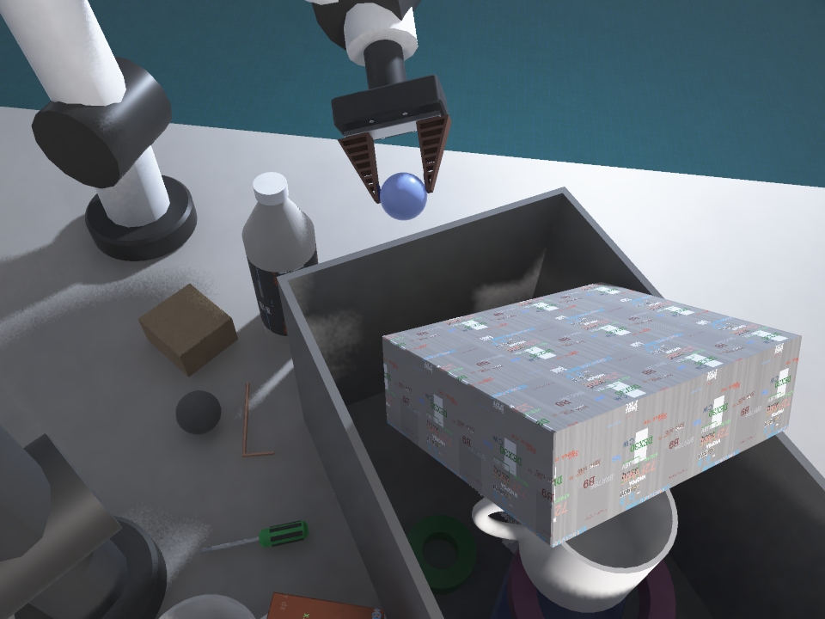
In terms of distance from the camera, does the box near (587, 399) exceed the ball near (198, 412)?
A: Yes B: No

B

Work out whether the spot at pixel (529, 341) or the spot at pixel (283, 209) is the more distant one.
A: the spot at pixel (283, 209) B: the spot at pixel (529, 341)

A

How far does the camera sit from the spot at pixel (4, 511)?
A: 36.5 cm B: 18.1 cm C: 9.0 cm

A

What depth would a depth sensor at the camera report for the screwdriver near (269, 536)?
A: 13.8 cm B: 28.3 cm C: 58.0 cm

C

For this image, determine the depth of the spot at pixel (499, 303).
A: 19.7 cm B: 36.0 cm C: 10.8 cm D: 65.8 cm

D

Guess how far the spot at pixel (539, 103) is from the lens.
A: 252.4 cm B: 409.6 cm

A

